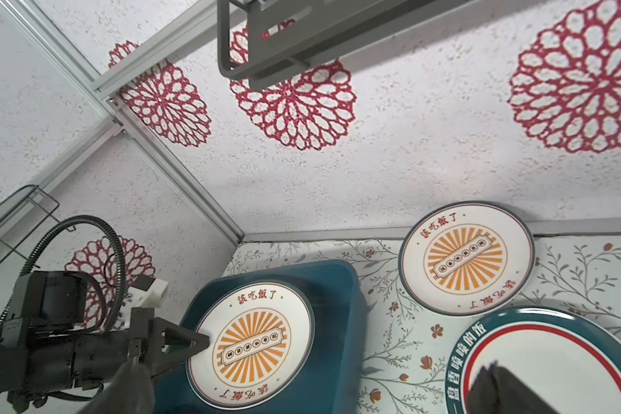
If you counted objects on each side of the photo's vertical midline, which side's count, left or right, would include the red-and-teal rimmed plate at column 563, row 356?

Right.

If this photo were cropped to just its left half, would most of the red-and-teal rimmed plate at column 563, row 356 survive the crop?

No.

